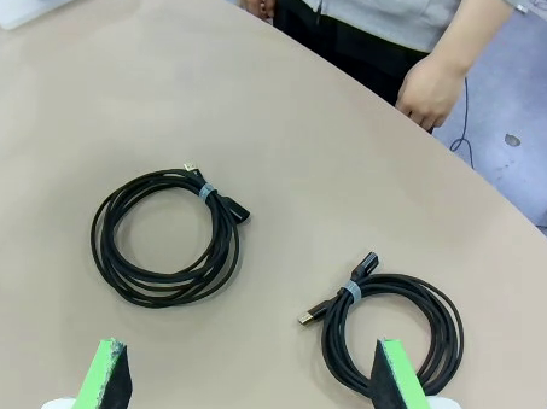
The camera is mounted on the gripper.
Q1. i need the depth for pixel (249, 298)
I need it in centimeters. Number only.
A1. 41.2

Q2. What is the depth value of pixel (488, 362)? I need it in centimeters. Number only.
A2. 38.0

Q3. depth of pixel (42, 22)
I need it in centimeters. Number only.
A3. 69.6

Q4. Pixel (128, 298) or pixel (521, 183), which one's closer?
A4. pixel (128, 298)

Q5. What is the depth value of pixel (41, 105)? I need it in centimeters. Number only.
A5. 56.2

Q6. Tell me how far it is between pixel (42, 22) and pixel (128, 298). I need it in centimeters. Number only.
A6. 61.1

